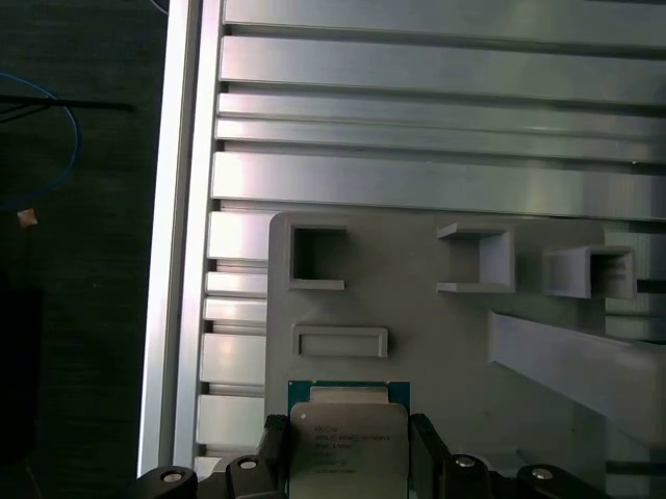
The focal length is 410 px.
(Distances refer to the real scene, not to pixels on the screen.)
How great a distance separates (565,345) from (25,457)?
1.375 m

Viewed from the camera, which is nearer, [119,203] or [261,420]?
[261,420]

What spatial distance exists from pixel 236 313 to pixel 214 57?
0.562 ft

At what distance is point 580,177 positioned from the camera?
0.272m

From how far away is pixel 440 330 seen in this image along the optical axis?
26.1cm

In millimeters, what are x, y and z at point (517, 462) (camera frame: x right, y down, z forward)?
(111, 126, 246)

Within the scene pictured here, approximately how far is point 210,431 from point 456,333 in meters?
0.170

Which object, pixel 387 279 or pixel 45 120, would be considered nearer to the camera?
pixel 387 279

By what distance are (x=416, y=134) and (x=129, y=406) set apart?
111.8cm

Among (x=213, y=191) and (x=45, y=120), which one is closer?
(x=213, y=191)

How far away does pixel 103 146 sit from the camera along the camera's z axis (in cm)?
111.8

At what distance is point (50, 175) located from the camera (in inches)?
43.86

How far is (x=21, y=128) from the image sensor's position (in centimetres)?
112.0

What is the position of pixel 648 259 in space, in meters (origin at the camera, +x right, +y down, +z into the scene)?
(0.210, 0.003, 0.272)

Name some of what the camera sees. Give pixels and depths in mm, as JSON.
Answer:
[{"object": "cpu", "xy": [349, 442], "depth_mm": 140}, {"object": "grey fixture plate", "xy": [416, 313], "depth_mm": 261}]

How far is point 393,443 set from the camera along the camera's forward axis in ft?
0.457

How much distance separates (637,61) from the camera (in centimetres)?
27.6

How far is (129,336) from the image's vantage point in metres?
1.094
